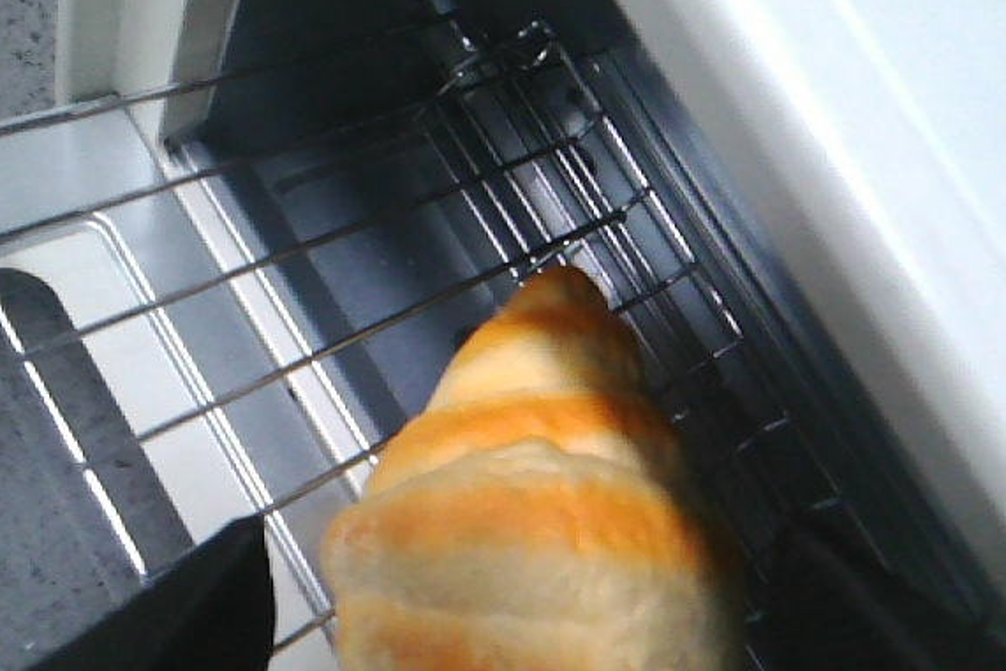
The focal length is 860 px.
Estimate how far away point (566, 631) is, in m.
0.135
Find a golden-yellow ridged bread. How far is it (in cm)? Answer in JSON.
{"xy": [529, 573], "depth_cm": 13.6}
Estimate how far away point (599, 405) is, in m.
0.152
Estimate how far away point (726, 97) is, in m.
0.081
